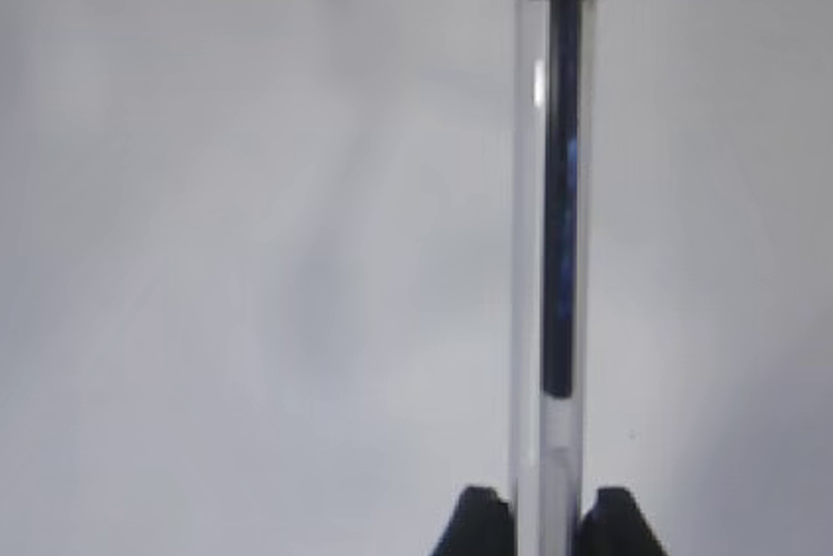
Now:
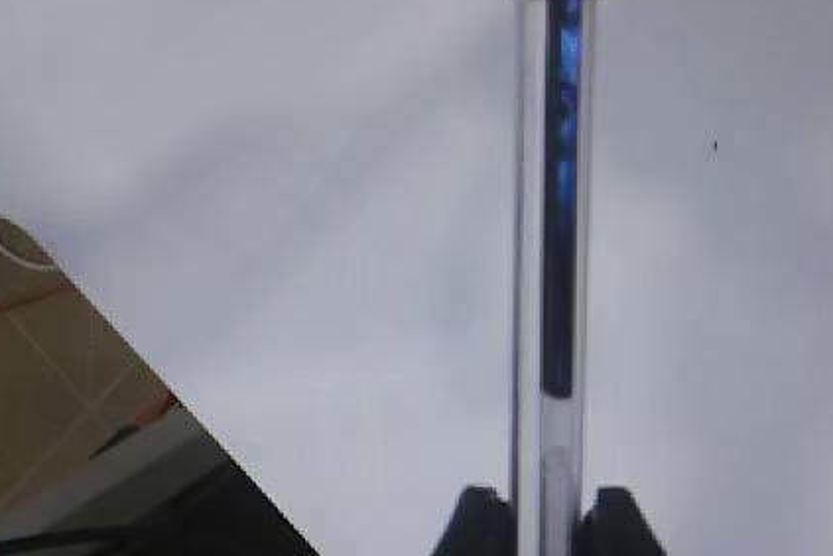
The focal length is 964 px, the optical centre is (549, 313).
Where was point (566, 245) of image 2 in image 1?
moved
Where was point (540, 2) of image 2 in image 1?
moved
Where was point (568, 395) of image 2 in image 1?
moved
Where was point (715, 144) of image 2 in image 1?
out of view
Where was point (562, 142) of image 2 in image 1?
moved
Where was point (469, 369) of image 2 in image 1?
out of view
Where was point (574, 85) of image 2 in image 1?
moved
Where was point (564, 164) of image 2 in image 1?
moved
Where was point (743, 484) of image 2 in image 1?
out of view
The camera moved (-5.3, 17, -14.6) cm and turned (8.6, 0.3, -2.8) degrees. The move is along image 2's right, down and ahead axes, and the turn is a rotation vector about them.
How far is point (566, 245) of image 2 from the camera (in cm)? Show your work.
Same point in image 1: it moved, so can't triangulate
Depth by eye ≈ 11.5 cm
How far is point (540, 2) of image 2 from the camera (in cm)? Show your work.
Same point in image 1: it moved, so can't triangulate
Depth by eye ≈ 11.0 cm
